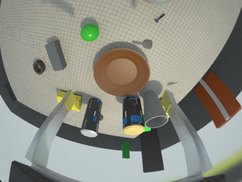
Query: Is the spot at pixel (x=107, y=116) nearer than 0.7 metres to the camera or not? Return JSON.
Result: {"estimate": true}
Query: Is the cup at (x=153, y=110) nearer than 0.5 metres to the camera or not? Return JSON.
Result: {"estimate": true}
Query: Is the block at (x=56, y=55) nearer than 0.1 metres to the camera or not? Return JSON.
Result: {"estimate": false}
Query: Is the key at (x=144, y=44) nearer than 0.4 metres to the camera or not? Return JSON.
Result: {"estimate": true}
